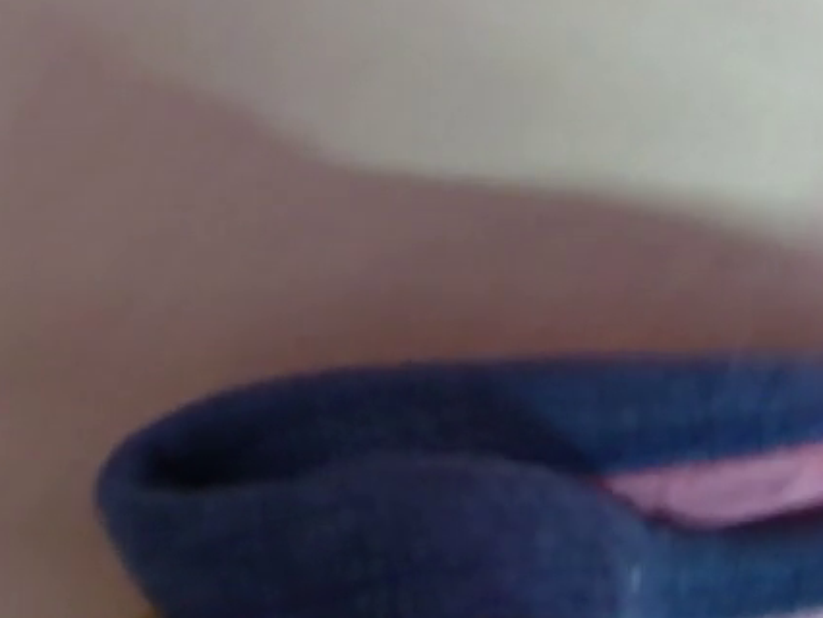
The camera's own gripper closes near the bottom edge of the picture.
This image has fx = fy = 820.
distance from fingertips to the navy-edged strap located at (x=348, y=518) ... 3.0 cm
